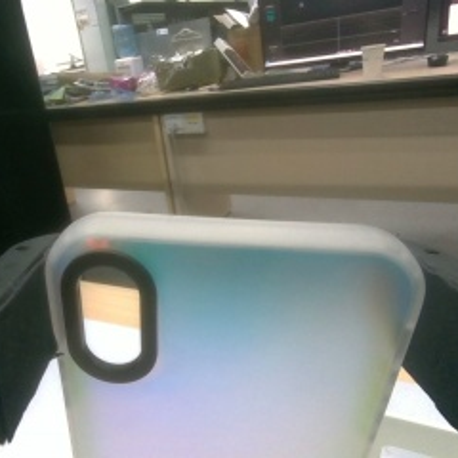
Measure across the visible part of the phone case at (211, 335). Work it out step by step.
True size ≈ 6.9 cm
Edges: (56, 335), (409, 335)
Apparent size = 409 - 56 = 353 px
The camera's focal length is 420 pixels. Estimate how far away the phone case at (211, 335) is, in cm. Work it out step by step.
Depth = focal length · true size / apparent size = 420 · 6.9 / 353 = 8.2 cm
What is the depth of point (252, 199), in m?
2.445
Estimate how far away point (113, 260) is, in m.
0.077
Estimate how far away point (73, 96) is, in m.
1.905
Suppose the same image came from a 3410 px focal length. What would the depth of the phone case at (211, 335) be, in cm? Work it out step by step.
Depth = focal length · true size / apparent size = 3410 · 6.9 / 353 = 66.7 cm
